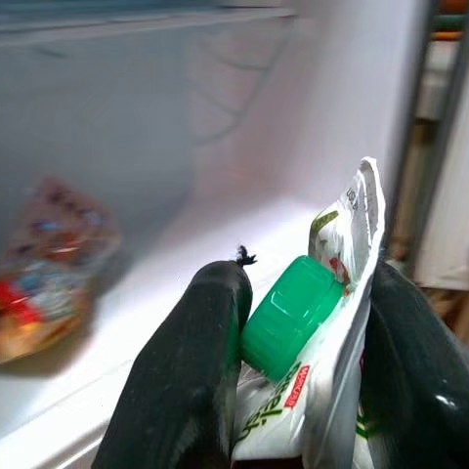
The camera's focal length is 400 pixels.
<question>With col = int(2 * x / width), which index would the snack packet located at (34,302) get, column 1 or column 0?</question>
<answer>column 0</answer>
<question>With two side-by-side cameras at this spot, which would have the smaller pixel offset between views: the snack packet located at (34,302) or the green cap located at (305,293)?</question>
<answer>the snack packet</answer>
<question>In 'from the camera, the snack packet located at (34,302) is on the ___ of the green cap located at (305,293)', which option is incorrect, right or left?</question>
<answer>right</answer>
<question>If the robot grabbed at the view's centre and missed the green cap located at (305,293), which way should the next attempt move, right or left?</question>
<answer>right</answer>
